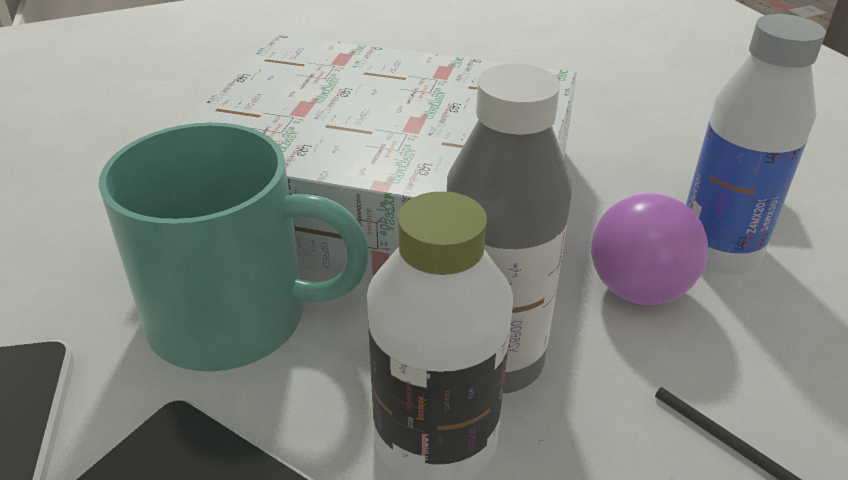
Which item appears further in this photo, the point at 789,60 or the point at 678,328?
the point at 678,328

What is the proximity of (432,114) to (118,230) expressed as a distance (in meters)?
0.185

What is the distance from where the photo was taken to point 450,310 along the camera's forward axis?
0.259 m

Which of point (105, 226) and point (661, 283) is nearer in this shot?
point (661, 283)

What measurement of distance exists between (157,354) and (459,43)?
387 millimetres

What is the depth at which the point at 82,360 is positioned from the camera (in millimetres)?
363

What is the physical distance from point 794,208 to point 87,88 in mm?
500

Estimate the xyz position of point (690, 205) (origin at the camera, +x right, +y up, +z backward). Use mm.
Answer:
(144, 19, -414)

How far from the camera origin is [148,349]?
0.369 metres

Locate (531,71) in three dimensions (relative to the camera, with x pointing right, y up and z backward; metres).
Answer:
(0.040, 0.063, -0.285)

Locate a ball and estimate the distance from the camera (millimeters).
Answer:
(649,248), 360 millimeters

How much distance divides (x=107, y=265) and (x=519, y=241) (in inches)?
9.58

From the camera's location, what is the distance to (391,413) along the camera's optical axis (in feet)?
0.962

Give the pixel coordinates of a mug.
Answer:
[223,259]

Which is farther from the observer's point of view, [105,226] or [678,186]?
[678,186]

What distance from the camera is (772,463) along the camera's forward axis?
315 millimetres

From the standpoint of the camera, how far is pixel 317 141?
1.335 feet

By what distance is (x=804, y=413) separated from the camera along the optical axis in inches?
13.49

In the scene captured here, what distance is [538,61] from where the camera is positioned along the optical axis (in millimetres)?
617
